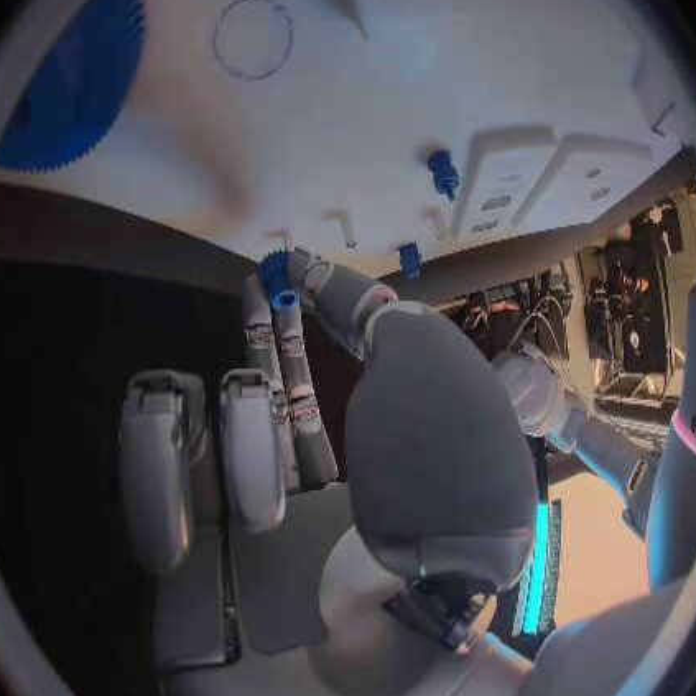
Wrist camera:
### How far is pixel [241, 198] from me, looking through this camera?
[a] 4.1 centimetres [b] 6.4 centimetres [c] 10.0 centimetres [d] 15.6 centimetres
[c] 10.0 centimetres

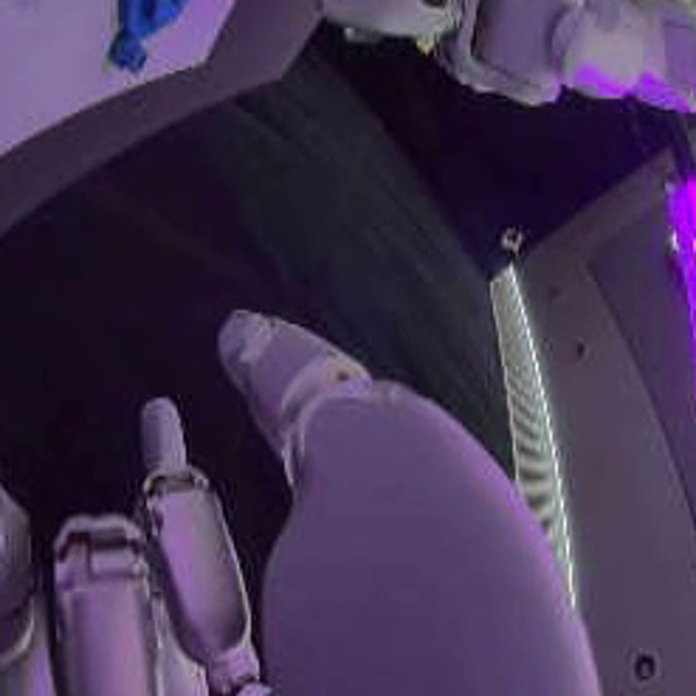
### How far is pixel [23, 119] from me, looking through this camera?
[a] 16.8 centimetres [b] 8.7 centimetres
[a] 16.8 centimetres

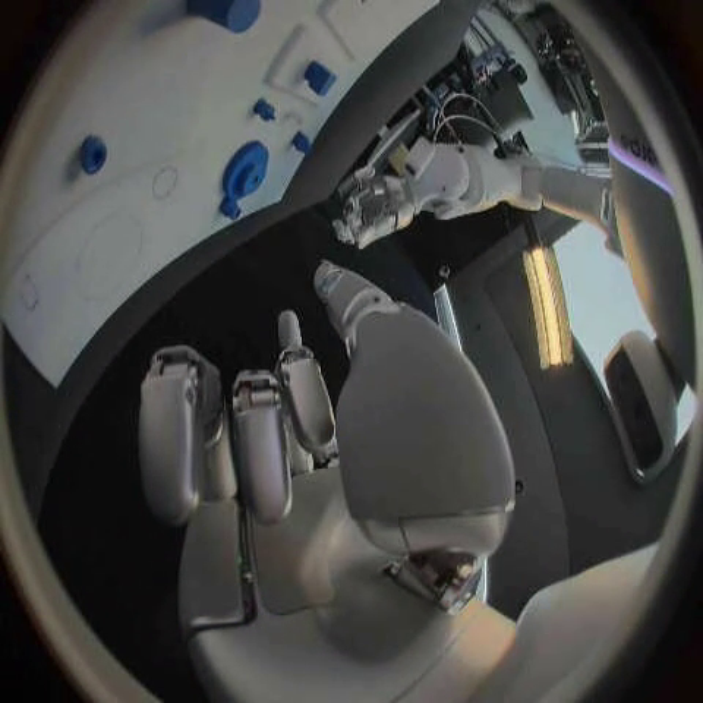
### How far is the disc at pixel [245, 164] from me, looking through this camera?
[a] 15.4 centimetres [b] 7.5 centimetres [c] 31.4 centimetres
[a] 15.4 centimetres

